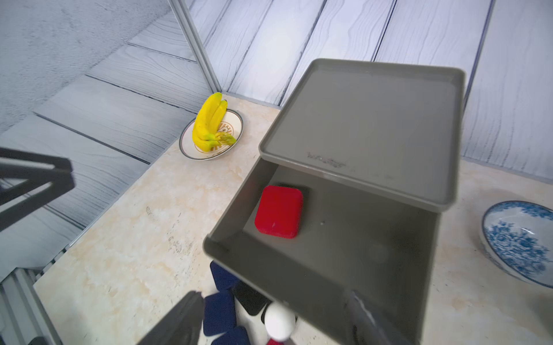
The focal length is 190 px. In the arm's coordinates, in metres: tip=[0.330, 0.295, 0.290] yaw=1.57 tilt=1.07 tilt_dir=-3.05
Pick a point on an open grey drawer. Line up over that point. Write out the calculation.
Open grey drawer: pixel (299, 277)
Where the gripper would land: (303, 314)
Gap right in the picture ≈ 0.005 m, after correcting for the viewing angle (in raw pixels, the point is left of the landing spot)
Gap up in the picture ≈ 0.028 m
Picture right, in the arm's axes = (cos(yaw), sin(yaw)) = (cos(1.57), sin(1.57)) = (0.001, 1.000)
Picture up, in the arm's axes = (-sin(yaw), cos(yaw)) = (-1.000, 0.001)
Move = gap right · picture right + gap up · picture up = 0.005 · (0.001, 1.000) + 0.028 · (-1.000, 0.001) = (-0.028, 0.005) m
New position = tip + move = (0.330, 0.295) + (-0.028, 0.005) = (0.302, 0.300) m
Length of the move = √((-0.028)² + 0.005²) = 0.028 m
Lined up to begin with (within 0.02 m)? 0.028 ≥ 0.02, so no
